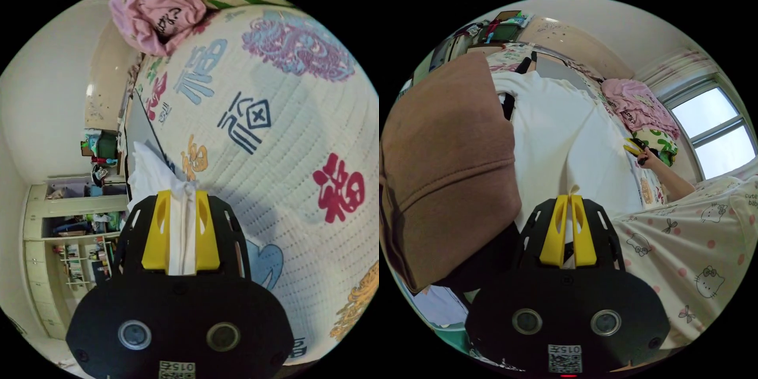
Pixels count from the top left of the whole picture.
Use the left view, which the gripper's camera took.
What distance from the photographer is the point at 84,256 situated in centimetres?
192.3

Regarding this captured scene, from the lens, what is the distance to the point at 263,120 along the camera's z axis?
3.94 inches

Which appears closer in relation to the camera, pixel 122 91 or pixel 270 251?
pixel 270 251

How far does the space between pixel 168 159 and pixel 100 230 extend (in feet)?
8.905

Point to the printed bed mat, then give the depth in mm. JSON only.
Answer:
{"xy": [277, 156], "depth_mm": 96}

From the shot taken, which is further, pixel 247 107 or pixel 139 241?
pixel 247 107

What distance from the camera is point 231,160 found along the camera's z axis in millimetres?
140

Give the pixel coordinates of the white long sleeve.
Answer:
[147, 174]

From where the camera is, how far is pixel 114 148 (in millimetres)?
1704

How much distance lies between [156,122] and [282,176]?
14.29 inches

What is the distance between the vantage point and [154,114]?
0.346m

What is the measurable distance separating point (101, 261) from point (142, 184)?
274.6cm

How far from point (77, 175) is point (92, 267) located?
217.1 centimetres

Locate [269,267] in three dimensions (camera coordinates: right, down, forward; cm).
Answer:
(8.9, 8.2, 10.0)

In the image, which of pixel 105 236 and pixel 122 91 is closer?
pixel 122 91

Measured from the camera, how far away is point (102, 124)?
1.528 metres

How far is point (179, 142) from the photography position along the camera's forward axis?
232 millimetres

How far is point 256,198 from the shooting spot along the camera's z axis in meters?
0.118

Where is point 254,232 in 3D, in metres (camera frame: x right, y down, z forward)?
(0.072, 0.047, 0.119)
